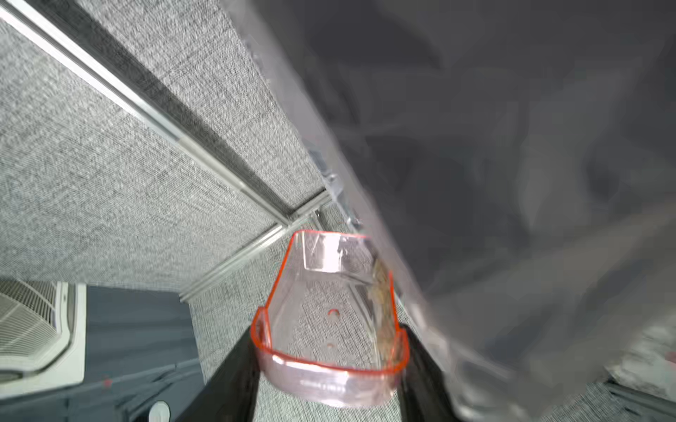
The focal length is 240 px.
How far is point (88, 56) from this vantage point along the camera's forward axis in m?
0.292

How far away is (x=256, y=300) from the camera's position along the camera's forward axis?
0.818 metres

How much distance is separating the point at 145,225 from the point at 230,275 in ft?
1.282

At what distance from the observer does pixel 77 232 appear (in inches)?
19.24

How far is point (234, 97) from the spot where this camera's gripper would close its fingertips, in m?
0.476

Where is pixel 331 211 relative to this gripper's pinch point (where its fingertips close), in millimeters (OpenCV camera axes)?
(5, -30, 770)

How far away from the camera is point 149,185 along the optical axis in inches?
19.42

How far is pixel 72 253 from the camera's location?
1.693 feet

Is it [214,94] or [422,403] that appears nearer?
[422,403]

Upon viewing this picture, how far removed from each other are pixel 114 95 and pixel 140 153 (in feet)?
0.421

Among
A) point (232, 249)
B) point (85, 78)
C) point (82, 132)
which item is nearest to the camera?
point (85, 78)

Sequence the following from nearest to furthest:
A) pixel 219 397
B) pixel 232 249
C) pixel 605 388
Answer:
1. pixel 219 397
2. pixel 605 388
3. pixel 232 249

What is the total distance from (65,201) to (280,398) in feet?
2.277

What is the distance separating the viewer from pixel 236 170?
0.594 meters

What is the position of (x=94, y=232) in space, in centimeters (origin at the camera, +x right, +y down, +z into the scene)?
(-50.6, 5.7, 50.9)

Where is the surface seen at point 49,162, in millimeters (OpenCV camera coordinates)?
(-445, -62, 374)

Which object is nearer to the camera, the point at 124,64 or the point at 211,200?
the point at 124,64

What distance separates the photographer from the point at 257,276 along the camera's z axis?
0.853 meters

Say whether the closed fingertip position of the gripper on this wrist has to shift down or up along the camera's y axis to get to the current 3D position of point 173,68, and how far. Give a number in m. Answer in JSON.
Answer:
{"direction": "up", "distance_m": 0.250}

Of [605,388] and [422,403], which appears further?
[605,388]

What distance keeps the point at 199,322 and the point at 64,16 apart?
85.7cm

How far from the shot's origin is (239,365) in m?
0.072

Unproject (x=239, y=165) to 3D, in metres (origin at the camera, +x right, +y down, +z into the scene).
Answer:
(-0.223, -0.092, 0.590)

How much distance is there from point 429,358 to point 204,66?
47.4 centimetres

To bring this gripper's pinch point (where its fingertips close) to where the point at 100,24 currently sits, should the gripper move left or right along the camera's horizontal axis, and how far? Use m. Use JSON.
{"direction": "left", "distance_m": 0.282}

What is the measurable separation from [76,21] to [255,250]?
27.08 inches

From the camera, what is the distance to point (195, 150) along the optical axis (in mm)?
476
